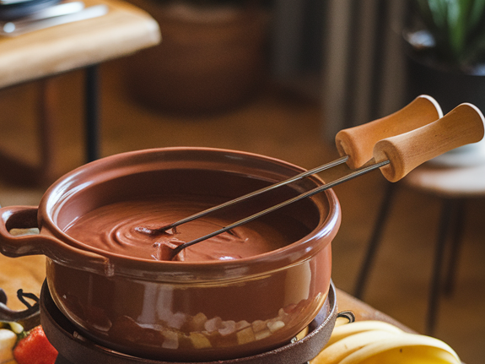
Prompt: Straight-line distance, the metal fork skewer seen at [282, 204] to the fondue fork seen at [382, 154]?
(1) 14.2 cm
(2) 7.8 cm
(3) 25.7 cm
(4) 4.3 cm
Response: 2

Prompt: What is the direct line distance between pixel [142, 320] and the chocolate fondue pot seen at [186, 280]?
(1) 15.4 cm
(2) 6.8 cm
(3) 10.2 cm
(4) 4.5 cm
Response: 4

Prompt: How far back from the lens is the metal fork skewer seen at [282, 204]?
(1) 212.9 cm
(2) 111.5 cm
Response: 2

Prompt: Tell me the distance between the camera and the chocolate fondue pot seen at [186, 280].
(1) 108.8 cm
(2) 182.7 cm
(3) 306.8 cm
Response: 1

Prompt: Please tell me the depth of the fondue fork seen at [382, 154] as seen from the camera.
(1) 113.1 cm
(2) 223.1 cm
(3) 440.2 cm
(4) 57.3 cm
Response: 1

